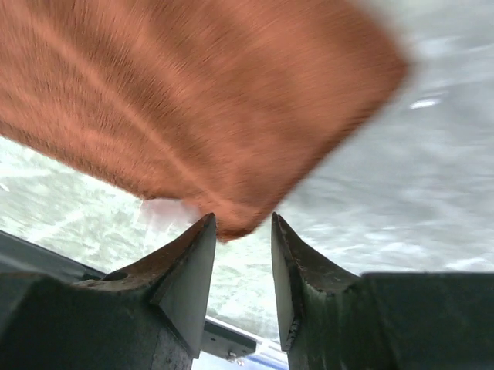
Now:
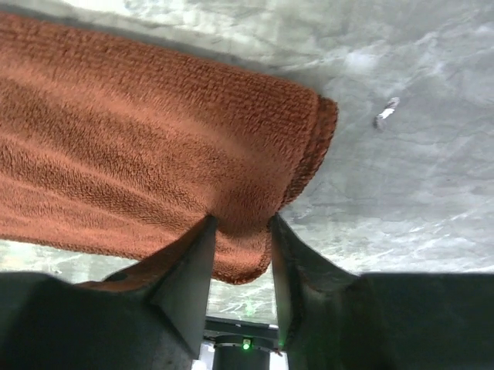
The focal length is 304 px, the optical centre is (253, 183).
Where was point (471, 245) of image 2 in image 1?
[422, 256]
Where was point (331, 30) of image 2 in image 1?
[422, 15]
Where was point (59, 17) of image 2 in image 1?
out of view
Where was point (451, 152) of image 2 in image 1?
[450, 157]
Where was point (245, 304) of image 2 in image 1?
hidden
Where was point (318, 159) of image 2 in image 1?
[358, 124]
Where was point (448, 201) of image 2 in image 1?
[426, 205]
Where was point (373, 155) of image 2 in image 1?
[394, 140]
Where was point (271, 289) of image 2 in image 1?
[228, 266]
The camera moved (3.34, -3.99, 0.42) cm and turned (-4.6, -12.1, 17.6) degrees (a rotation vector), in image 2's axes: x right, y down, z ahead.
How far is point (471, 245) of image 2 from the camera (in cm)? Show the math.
Match in image 1: (422, 256)
Lens distortion: small
With the camera's turn undone = (422, 256) rotated by (4.6, 12.1, -17.6) degrees = (529, 167)
Parallax in y = 167 − 245 = -78 px
Pixels from centre = 167 − 183 = -16 px
Depth = (focal length × move down − pixels from centre × move ahead) / parallax = (304 × (-3.99) − (-16) × 0.42) / (-78) = (-1212.96 − (-6.72)) / (-78) = -1206.24 / (-78) = 15.5 cm
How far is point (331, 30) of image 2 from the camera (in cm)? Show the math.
Match in image 1: (422, 15)
Lens distortion: small
With the camera's turn undone = (422, 15) rotated by (4.6, 12.1, -17.6) degrees = (452, -110)
Parallax in y = -110 − 30 = -140 px
Pixels from centre = -110 − 183 = -293 px
Depth = (focal length × move down − pixels from centre × move ahead) / parallax = (304 × (-3.99) − (-293) × 0.42) / (-140) = (-1212.96 − (-123.06)) / (-140) = -1089.9 / (-140) = 7.8 cm
